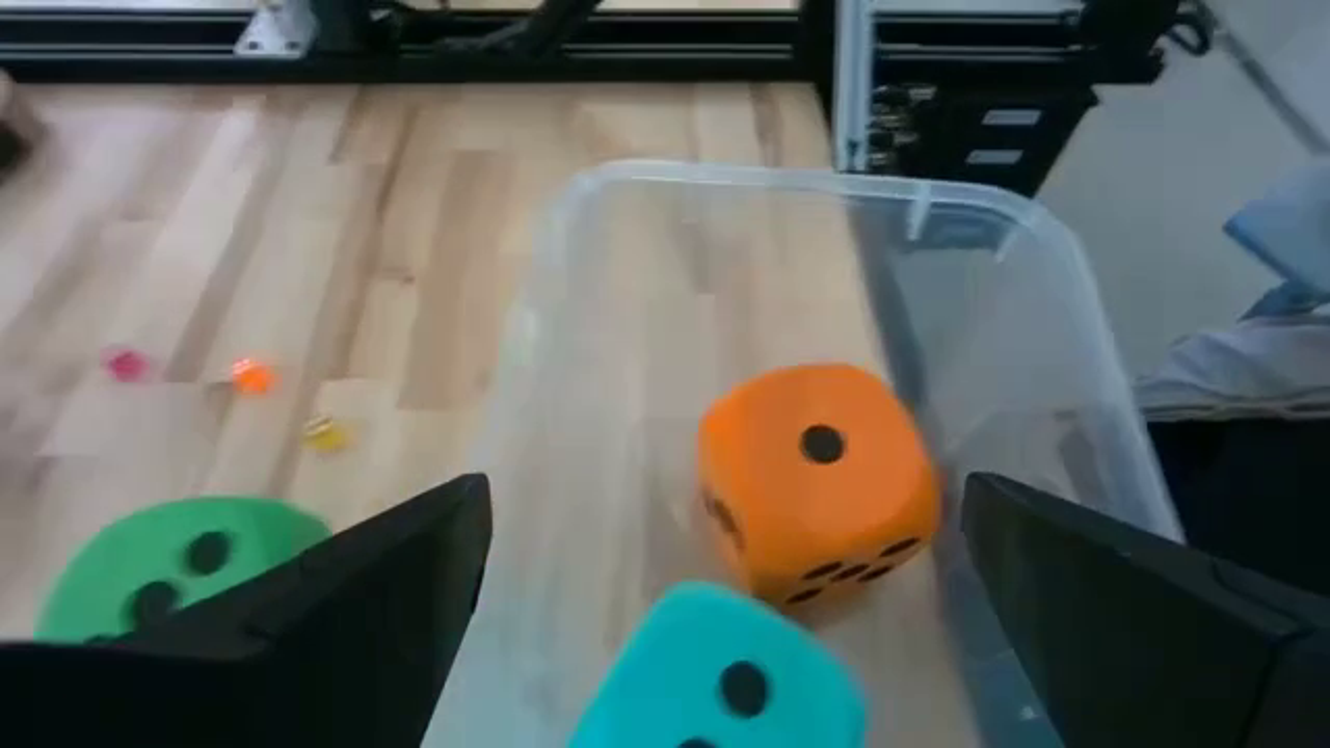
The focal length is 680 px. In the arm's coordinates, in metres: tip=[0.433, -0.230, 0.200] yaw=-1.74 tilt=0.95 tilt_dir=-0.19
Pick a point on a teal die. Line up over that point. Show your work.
Teal die: at (715, 676)
Where the gripper would land: (690, 664)
Offset right in the image ≈ 0.009 m
Offset up in the image ≈ -0.003 m
Image right, in the arm's axes = (cos(yaw), sin(yaw)) = (cos(-1.74), sin(-1.74)) = (-0.168, -0.986)
Image up, in the arm's axes = (-sin(yaw), cos(yaw)) = (0.986, -0.168)
Move = offset right * image right + offset up * image up = 0.009 * (-0.168, -0.986) + (-0.003) * (0.986, -0.168) = (-0.004, -0.008) m
Target = tip + move = (0.433, -0.230) + (-0.004, -0.008) = (0.429, -0.238) m
Length of the move = sqrt((-0.004)^2 + (-0.008)^2) = 0.009 m
Already lined up (within 0.02 m)? 0.009 < 0.02, so yes
